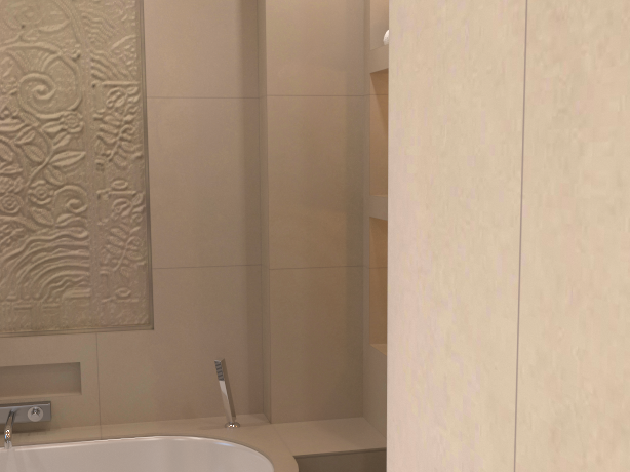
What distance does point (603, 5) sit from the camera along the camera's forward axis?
1.22 feet

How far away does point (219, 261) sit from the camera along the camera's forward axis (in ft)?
11.5

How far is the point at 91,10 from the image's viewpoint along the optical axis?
3.35 meters

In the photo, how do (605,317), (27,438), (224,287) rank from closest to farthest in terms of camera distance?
(605,317)
(27,438)
(224,287)

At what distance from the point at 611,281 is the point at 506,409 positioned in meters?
0.12

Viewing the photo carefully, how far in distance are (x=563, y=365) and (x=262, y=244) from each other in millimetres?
3141

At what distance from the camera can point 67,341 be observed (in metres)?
3.40

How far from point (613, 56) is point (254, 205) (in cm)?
318

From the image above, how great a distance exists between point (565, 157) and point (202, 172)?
3123 mm

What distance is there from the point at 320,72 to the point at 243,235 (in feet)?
2.24

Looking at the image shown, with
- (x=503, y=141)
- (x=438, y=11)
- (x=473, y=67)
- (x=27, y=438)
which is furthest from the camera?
(x=27, y=438)

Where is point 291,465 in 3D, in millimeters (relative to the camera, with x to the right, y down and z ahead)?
(-77, 765, 2999)

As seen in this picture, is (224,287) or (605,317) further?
(224,287)

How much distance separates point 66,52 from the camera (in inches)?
132

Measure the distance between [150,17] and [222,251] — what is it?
905mm

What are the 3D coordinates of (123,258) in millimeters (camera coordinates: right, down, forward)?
(-728, 84, 3452)

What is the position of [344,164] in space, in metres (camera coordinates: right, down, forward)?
(0.11, -0.27, 3.45)

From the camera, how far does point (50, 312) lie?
3.40m

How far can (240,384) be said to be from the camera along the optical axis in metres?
3.58

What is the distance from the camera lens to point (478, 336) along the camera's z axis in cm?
50

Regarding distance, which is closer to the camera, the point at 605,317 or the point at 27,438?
the point at 605,317

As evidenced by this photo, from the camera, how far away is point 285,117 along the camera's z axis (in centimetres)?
338
